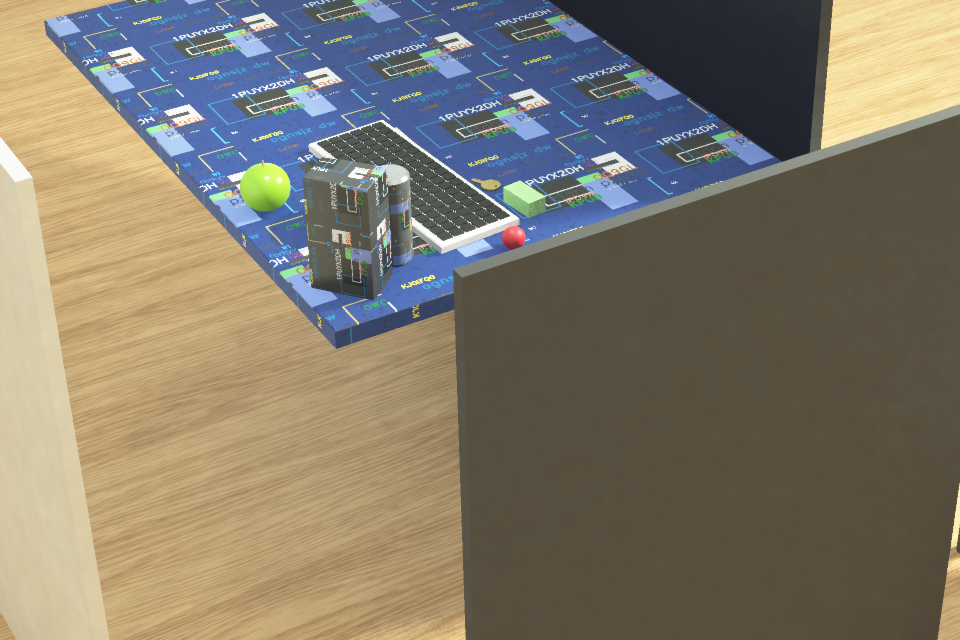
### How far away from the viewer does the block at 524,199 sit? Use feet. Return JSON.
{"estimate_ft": 9}

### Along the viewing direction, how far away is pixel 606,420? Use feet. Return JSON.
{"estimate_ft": 8}

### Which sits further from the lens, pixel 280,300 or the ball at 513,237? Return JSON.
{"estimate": "pixel 280,300"}

